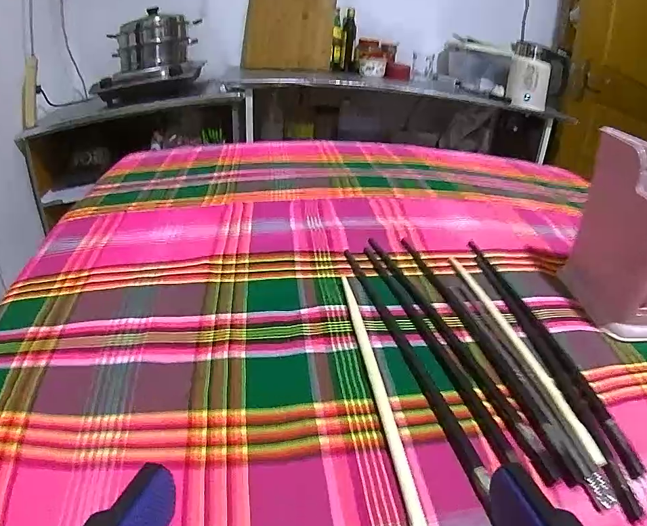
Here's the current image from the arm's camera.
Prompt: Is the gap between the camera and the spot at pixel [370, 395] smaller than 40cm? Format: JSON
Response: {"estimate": true}

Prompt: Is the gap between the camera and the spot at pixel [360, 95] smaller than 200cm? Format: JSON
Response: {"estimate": true}

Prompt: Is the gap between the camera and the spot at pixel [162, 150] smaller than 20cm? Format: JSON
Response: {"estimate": false}

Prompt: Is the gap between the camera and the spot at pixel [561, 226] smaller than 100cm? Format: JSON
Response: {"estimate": true}

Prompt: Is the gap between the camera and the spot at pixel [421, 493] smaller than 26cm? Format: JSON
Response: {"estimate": true}

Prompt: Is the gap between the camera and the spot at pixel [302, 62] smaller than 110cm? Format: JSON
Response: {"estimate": false}

